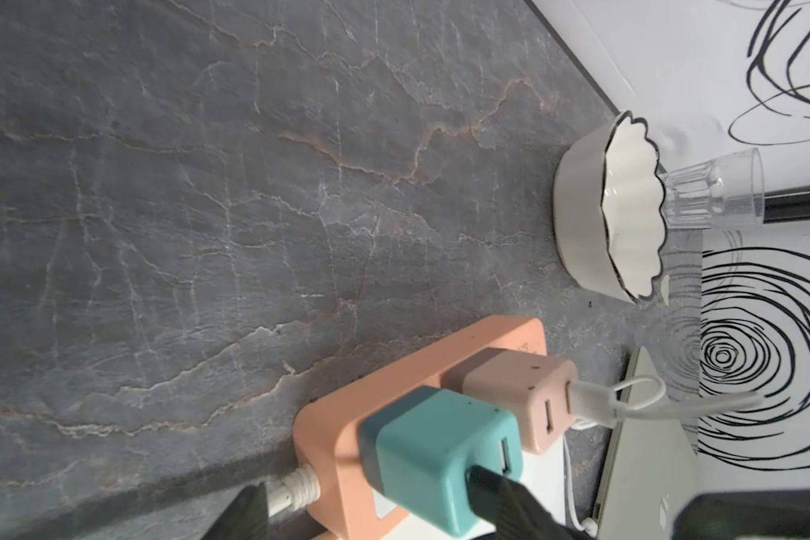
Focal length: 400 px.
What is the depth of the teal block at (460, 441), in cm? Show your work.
Real span ≈ 4.5 cm
Opposite edges: (399, 505), (495, 406)
Span in pixels = √((495 - 399)² + (505 - 406)²) = 138 px
Depth = focal length · real span / span in pixels = 400 · 4.5 / 138 = 13.0 cm
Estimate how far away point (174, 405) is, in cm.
14.1
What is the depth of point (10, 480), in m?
0.113
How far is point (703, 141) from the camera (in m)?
0.517
